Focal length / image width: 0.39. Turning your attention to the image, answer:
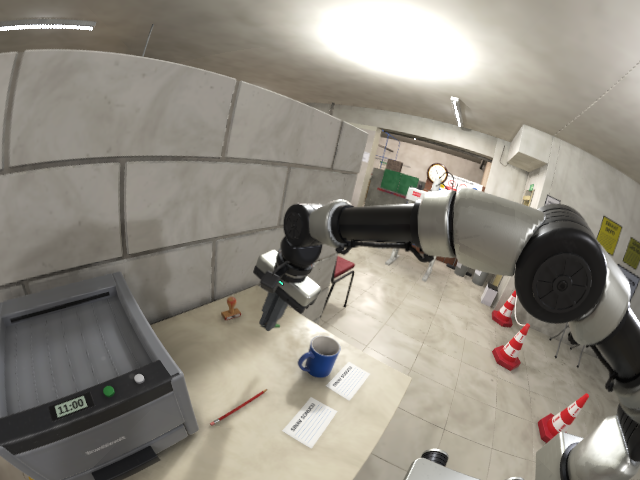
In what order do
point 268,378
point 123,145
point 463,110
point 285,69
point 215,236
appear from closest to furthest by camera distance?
1. point 123,145
2. point 268,378
3. point 215,236
4. point 463,110
5. point 285,69

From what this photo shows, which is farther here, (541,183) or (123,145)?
(541,183)

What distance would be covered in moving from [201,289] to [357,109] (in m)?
5.00

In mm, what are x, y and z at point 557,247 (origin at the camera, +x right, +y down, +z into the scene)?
(190, 6, 135)

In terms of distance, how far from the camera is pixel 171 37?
1832 millimetres

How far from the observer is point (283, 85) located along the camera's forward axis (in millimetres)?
4023

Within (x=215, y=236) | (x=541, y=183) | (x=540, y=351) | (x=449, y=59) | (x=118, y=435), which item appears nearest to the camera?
(x=118, y=435)

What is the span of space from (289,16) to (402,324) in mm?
2988

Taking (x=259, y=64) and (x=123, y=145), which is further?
(x=259, y=64)

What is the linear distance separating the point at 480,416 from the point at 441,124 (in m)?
4.38

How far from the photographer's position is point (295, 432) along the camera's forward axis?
43.4 cm

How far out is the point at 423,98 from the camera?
9.597 ft

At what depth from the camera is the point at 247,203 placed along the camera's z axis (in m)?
0.81

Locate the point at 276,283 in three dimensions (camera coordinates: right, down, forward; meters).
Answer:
(-0.066, 0.066, 0.368)

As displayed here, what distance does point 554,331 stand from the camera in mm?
2226

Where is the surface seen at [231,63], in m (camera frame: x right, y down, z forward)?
(-1.323, -2.639, 2.916)

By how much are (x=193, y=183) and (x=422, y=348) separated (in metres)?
2.12

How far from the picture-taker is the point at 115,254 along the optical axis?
480 millimetres

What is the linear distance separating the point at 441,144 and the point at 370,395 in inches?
188.17

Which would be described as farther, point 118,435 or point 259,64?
point 259,64

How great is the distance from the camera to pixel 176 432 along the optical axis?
0.31 meters

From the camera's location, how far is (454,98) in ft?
7.97

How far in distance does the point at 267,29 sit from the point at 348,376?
2.74m
